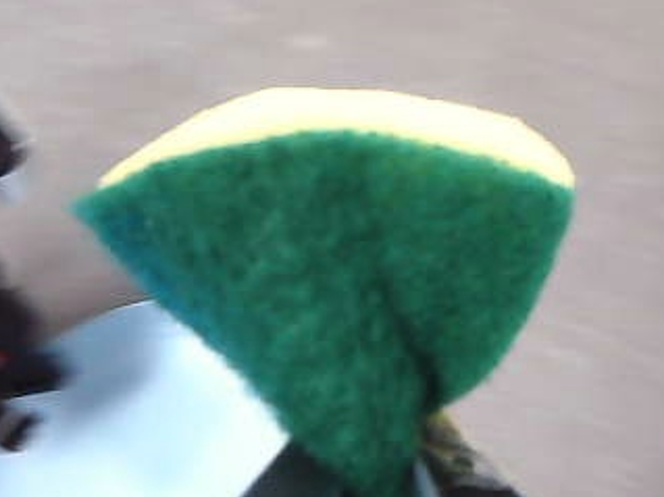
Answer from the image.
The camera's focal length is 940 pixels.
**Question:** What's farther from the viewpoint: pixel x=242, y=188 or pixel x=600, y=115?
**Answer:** pixel x=600, y=115

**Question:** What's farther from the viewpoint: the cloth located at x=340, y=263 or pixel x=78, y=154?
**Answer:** pixel x=78, y=154

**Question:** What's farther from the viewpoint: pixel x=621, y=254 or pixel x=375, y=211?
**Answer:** pixel x=621, y=254

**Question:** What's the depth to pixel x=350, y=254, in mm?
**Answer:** 104 millimetres

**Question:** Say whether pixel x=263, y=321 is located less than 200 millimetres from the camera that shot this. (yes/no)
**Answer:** yes

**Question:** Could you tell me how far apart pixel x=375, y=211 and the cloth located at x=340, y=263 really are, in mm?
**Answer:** 7 millimetres

